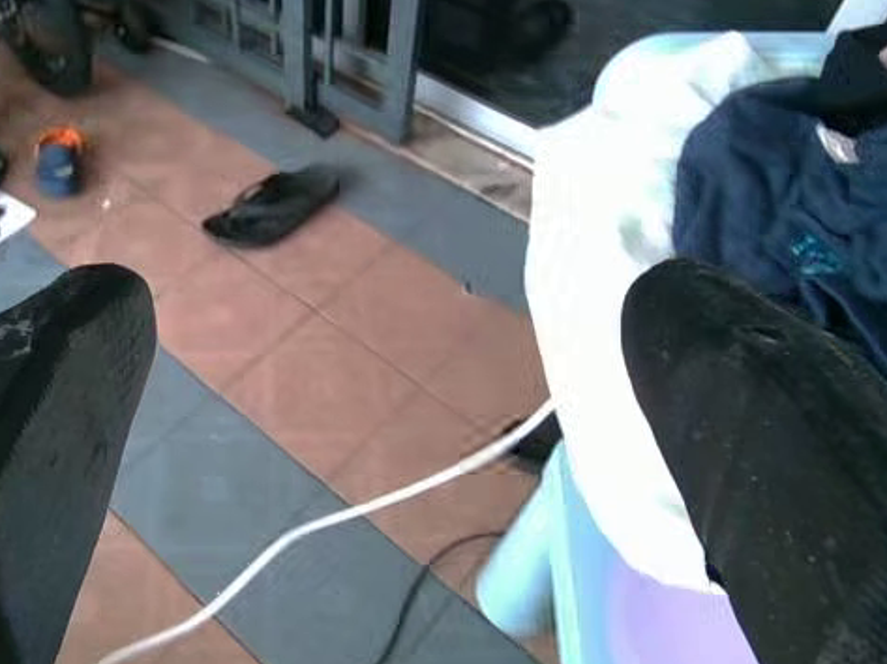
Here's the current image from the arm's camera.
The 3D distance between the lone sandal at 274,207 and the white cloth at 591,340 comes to 90 cm.
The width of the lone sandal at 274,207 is 10 cm.
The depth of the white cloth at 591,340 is 31 cm.
